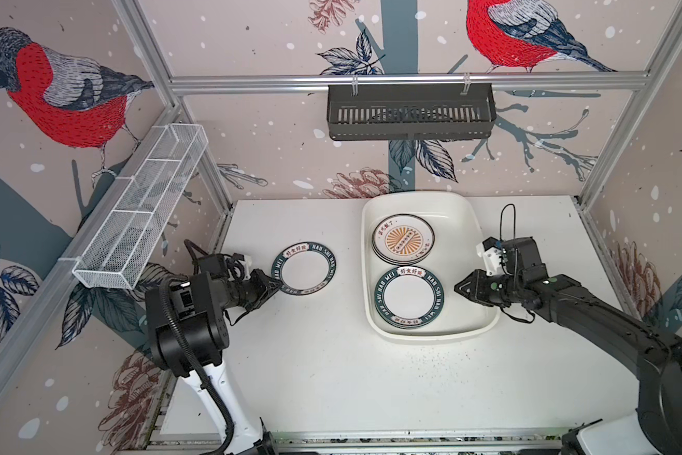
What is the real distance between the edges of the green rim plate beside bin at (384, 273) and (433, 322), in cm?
18.6
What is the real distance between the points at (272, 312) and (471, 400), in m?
0.539
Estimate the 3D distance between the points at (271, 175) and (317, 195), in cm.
15.8
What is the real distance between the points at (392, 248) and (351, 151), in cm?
32.3
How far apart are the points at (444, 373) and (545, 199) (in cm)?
67.8
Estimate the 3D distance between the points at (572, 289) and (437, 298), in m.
0.394
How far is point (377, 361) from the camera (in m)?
0.901
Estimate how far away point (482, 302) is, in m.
0.791
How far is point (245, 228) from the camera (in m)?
1.183
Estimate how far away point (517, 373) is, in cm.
87.7
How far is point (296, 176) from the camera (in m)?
1.216
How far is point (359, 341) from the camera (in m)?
0.939
